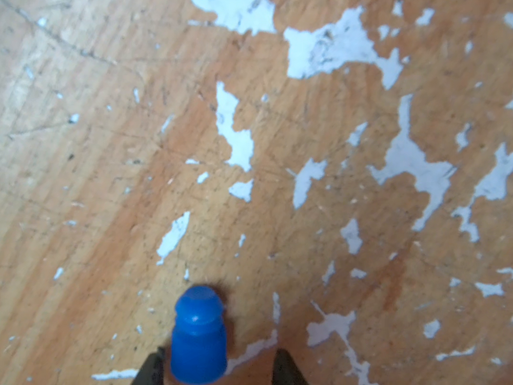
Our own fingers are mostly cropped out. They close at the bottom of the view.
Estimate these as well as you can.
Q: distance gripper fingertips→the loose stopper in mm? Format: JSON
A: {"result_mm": 14}
